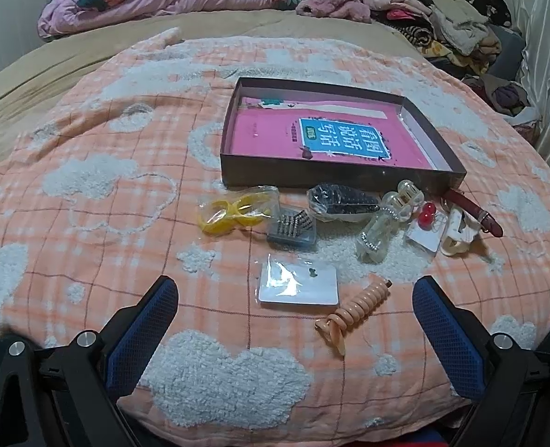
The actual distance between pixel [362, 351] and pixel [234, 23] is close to 116.5 cm.
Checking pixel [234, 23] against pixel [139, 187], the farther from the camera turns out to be pixel [234, 23].
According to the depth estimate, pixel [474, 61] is 130.1 cm from the camera.
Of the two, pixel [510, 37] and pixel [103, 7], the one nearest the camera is pixel [103, 7].
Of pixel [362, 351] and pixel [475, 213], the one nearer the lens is pixel [362, 351].
